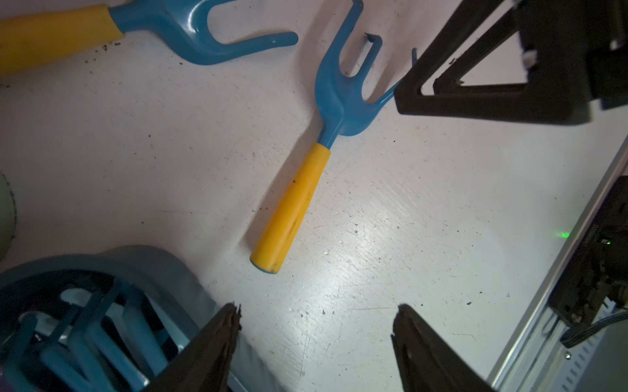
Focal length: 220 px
offset from gripper axis to the rake @ (292,207):
2 centimeters left, 0 centimeters up
the rake @ (292,207) forward offset from the fingertips along the gripper's axis:
9 centimeters
